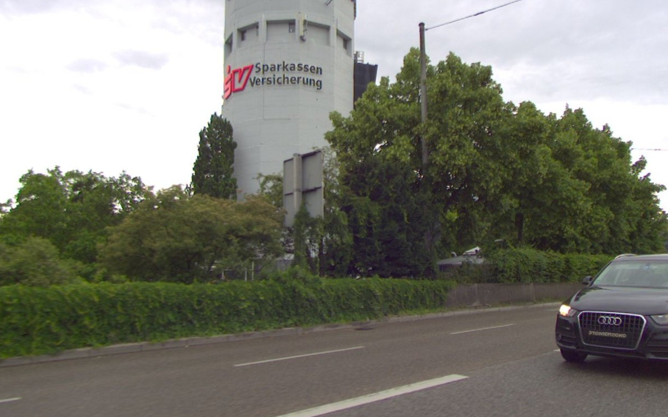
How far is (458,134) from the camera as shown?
21474 millimetres

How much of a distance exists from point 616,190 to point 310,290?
31151mm

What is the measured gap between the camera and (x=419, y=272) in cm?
2033

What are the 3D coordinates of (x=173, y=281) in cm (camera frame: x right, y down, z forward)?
(-420, 183, 1419)

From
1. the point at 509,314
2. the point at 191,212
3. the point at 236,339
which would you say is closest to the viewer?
the point at 236,339

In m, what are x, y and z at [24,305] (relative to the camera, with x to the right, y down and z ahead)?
(-5.61, 1.69, 9.70)

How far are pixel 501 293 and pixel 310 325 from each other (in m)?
11.1

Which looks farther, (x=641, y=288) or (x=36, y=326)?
(x=36, y=326)

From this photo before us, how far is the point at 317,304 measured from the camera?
14.4 m

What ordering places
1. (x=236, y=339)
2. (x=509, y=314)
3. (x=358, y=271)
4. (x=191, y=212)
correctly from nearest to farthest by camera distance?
(x=236, y=339)
(x=191, y=212)
(x=509, y=314)
(x=358, y=271)

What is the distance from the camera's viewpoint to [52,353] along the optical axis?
9412mm

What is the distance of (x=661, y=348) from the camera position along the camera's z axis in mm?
6879

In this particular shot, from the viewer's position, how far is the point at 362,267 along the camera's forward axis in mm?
18509

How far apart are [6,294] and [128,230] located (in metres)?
4.21

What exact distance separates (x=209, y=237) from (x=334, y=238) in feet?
17.5

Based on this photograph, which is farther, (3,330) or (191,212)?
(191,212)

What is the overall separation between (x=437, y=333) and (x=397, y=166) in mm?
9651

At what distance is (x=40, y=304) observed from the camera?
9.87 metres

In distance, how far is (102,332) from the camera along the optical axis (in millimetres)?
10603

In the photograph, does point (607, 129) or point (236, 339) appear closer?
point (236, 339)

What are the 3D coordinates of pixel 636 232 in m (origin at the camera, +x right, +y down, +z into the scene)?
(24.46, 1.97, 45.33)

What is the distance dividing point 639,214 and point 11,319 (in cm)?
4493

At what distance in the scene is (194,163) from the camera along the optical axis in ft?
185
